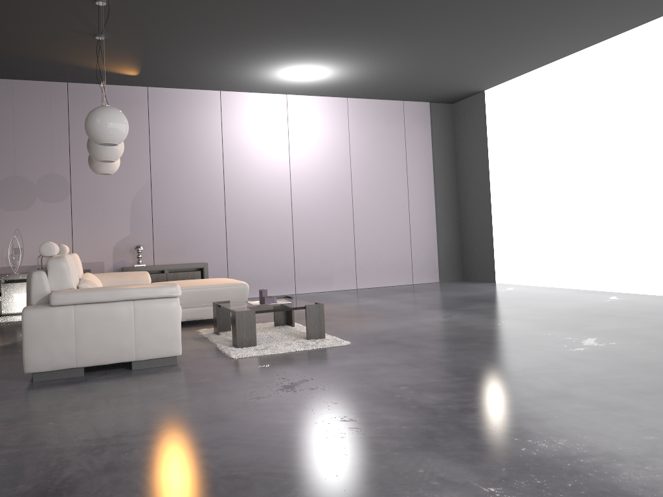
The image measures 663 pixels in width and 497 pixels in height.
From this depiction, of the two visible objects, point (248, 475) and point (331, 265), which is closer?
point (248, 475)

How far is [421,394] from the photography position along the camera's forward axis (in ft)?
9.18

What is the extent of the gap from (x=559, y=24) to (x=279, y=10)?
10.1ft

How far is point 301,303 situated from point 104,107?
211 centimetres

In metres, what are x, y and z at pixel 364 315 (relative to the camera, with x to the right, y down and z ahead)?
(0.34, 0.96, 5.80)

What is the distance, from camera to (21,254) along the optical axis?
7.19m

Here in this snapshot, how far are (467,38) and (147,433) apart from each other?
560 centimetres

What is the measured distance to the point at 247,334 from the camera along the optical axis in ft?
13.9

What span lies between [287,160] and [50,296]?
5352 millimetres

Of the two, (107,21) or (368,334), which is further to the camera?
(107,21)

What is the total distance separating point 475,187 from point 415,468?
7755 mm

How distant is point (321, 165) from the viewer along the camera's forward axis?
8779 millimetres

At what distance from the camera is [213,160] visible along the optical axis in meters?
8.16

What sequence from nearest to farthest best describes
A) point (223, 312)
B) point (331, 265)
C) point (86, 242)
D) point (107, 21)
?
1. point (223, 312)
2. point (107, 21)
3. point (86, 242)
4. point (331, 265)

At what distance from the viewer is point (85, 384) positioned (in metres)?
3.36

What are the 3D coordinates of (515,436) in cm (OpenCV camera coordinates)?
(69, 82, 216)

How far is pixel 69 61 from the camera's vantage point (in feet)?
21.9

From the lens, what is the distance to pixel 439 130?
31.6 feet

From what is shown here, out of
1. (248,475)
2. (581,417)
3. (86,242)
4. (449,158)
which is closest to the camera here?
(248,475)

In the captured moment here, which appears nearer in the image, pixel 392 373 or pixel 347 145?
pixel 392 373

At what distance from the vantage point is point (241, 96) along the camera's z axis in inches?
329

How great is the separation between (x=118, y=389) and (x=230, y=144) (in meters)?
5.46

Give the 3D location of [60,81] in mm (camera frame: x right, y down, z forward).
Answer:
(-3519, -1797, 7447)
